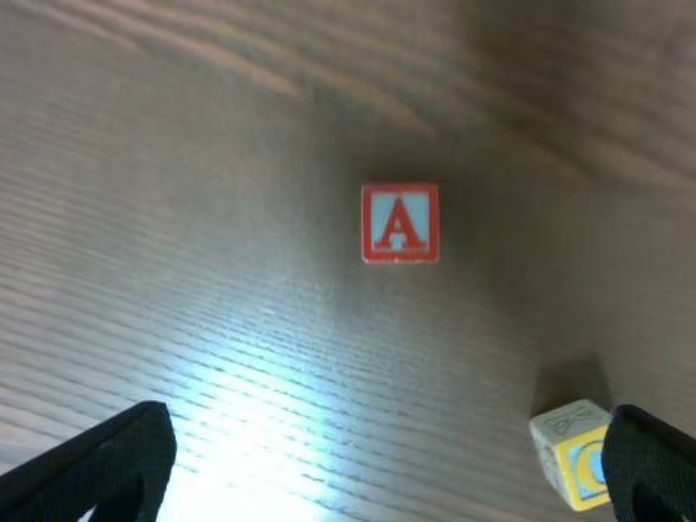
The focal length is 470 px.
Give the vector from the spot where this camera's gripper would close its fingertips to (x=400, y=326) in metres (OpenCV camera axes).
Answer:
(0.017, -0.004, 0.118)

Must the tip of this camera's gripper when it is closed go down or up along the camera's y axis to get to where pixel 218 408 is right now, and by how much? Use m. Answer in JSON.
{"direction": "down", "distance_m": 0.032}

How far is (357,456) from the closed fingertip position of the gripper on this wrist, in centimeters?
13.1

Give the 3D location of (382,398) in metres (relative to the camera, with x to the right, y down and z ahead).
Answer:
(0.016, 0.062, 0.213)

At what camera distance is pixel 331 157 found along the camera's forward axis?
0.699ft

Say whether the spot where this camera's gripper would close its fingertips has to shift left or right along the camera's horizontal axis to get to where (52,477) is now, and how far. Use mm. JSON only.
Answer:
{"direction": "left", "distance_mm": 47}

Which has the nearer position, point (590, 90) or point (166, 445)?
point (166, 445)

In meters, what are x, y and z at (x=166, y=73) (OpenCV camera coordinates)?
(-0.080, -0.083, 0.215)

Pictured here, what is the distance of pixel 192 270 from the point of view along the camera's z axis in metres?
0.215

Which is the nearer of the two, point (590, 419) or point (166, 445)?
point (166, 445)

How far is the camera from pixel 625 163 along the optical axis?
209mm

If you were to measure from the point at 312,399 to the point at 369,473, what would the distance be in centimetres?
4.3

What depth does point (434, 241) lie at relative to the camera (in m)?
0.182

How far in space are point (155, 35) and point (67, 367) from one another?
15.2cm

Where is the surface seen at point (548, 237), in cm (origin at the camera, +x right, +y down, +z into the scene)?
(9.3, -1.1, 21.1)

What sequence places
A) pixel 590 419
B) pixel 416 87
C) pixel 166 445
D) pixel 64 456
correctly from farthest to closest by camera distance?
pixel 416 87 → pixel 590 419 → pixel 166 445 → pixel 64 456

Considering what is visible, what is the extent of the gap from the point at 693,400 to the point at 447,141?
0.170 metres

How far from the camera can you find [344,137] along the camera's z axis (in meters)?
0.213

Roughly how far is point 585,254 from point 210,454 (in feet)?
0.635

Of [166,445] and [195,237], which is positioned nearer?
[166,445]

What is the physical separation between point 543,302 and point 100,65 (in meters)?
0.225

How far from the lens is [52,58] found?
216mm

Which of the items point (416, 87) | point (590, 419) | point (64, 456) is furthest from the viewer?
point (416, 87)

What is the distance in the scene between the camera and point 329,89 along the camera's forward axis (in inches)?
8.38

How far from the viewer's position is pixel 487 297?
0.694ft

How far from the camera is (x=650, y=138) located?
0.209 m

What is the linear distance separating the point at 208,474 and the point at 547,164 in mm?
209
